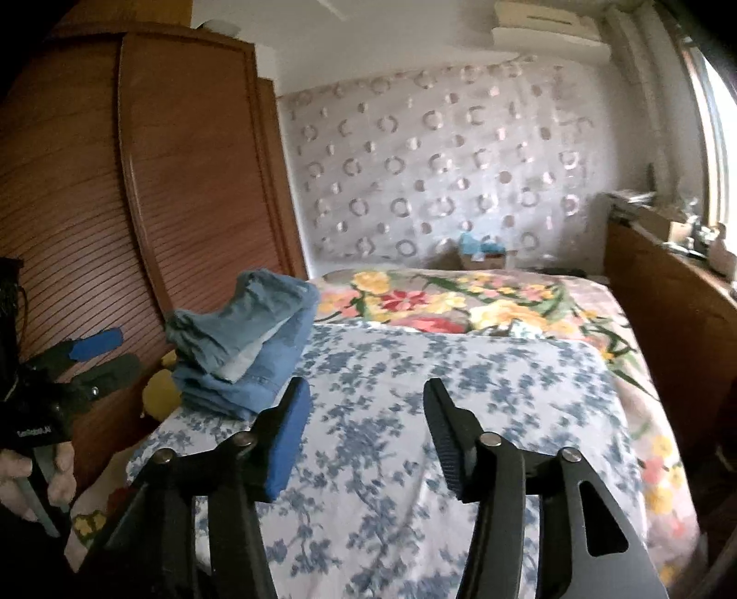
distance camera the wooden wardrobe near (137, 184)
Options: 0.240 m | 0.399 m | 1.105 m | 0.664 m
0.664 m

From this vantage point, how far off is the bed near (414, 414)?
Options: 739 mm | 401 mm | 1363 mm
401 mm

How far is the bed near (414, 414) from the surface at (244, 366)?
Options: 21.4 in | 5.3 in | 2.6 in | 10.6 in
10.6 in

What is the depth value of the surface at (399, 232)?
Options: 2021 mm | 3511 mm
2021 mm

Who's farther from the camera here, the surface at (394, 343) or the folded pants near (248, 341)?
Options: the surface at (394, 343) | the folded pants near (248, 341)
the surface at (394, 343)

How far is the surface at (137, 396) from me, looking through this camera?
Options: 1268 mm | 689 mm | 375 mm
689 mm

